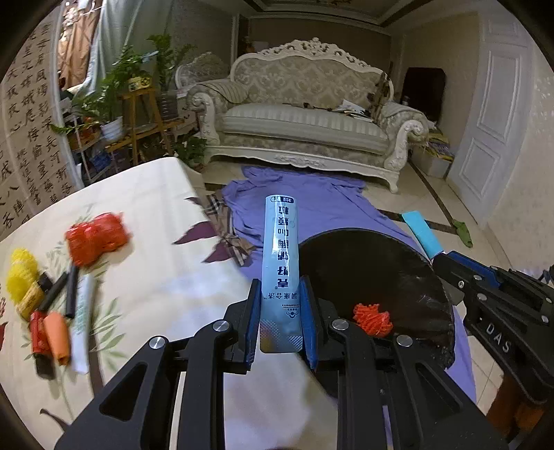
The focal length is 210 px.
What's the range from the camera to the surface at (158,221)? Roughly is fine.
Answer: ~9 inches
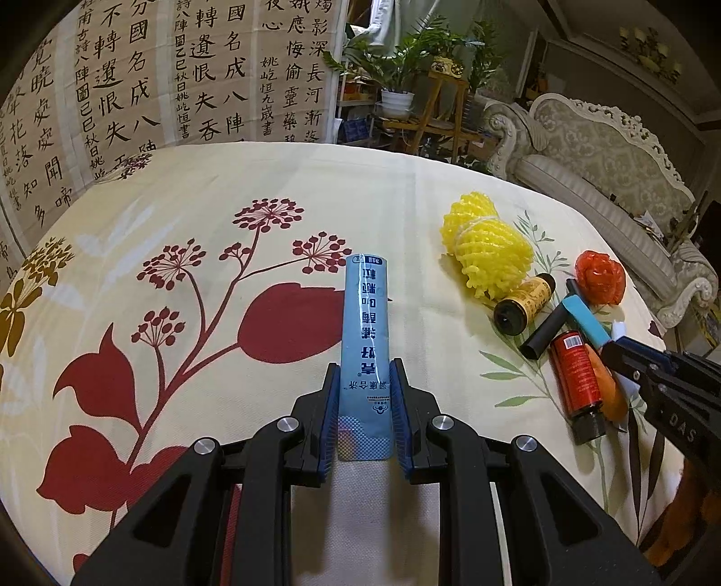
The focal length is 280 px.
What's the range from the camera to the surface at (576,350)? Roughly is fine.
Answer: ~5 inches
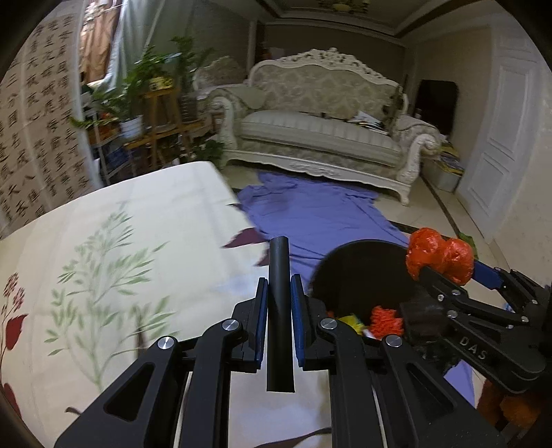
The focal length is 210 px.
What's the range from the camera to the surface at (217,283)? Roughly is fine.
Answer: ~8 inches
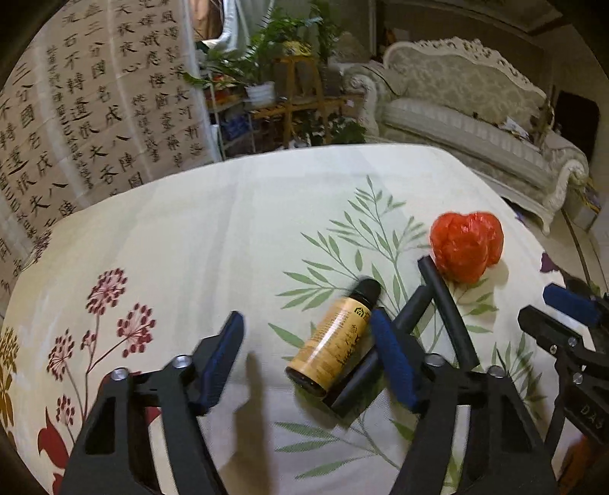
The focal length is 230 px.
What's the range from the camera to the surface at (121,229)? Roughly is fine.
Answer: ~8 inches
